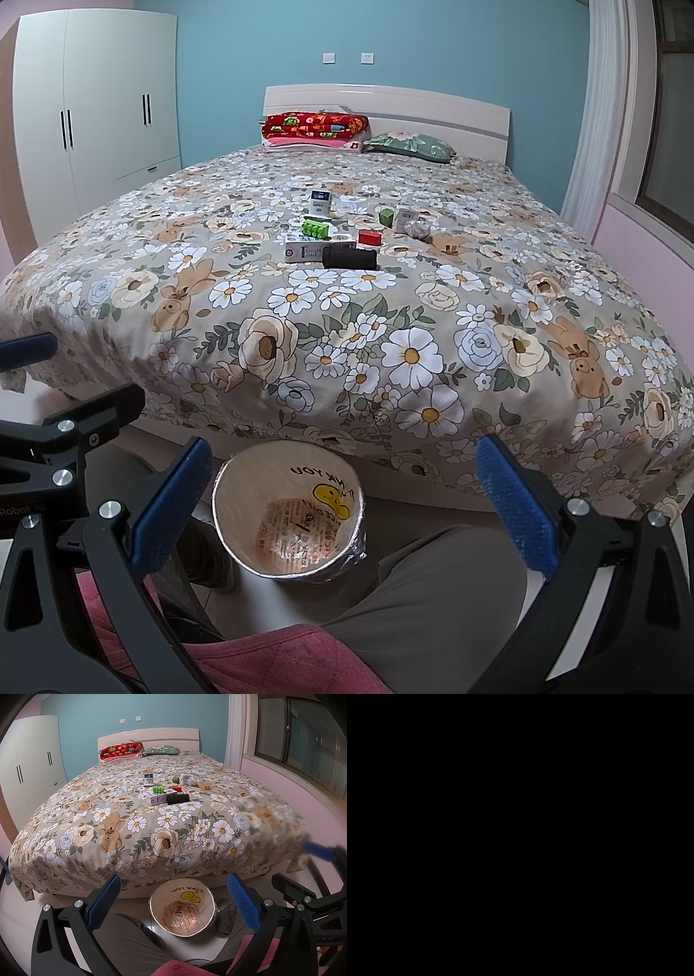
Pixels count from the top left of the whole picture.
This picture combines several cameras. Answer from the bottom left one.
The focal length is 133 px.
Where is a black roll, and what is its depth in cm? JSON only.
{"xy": [178, 799], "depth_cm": 48.5}
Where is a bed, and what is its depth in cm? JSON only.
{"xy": [112, 832], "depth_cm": 38.1}
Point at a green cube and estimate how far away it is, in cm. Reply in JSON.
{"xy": [175, 779], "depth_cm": 68.2}
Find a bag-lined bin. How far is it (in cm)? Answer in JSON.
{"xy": [183, 908], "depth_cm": 67.9}
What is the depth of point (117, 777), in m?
0.834
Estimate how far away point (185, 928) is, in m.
0.593
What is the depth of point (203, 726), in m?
1.683
